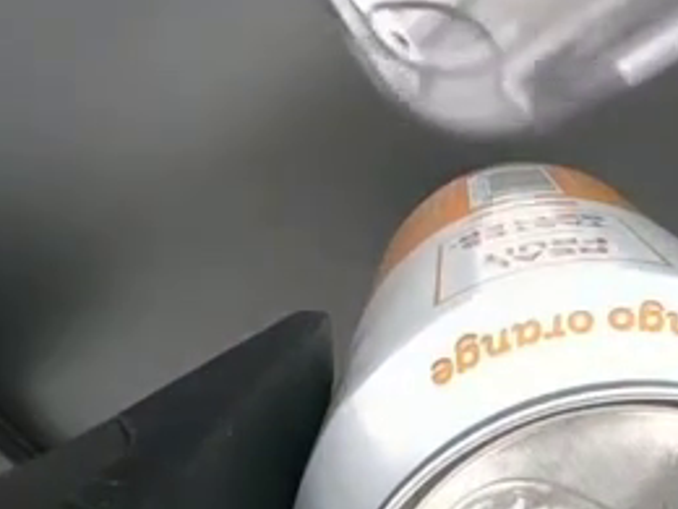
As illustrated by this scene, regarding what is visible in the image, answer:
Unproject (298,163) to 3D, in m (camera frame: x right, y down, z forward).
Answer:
(-0.012, -0.030, 0.283)

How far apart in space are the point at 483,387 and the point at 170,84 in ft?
0.745

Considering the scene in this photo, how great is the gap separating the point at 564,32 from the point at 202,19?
0.117m

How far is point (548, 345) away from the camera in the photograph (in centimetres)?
6.9

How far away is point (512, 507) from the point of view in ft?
0.226

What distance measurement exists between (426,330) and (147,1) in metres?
0.222

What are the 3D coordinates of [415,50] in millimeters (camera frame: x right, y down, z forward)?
(25, -66, 273)

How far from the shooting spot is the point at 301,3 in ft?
0.889

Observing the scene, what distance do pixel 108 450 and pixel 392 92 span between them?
21.8cm

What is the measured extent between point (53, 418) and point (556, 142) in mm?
190

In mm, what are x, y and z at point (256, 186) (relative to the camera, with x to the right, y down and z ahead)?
(-25, -22, 285)

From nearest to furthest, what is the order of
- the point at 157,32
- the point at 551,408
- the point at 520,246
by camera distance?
1. the point at 551,408
2. the point at 520,246
3. the point at 157,32

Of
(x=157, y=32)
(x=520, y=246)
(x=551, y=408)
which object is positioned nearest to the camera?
(x=551, y=408)

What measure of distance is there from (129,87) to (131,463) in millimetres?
224

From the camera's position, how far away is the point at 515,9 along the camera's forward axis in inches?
10.59

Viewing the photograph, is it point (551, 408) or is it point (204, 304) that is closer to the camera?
point (551, 408)

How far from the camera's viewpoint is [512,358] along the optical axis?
0.070 metres

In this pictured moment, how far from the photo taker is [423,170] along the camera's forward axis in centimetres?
28.2

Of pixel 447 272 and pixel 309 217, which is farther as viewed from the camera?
pixel 309 217

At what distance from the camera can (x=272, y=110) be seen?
279 millimetres

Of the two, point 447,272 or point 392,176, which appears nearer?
point 447,272

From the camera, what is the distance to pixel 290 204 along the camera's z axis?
11.26 inches

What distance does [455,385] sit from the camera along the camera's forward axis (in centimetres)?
7.2
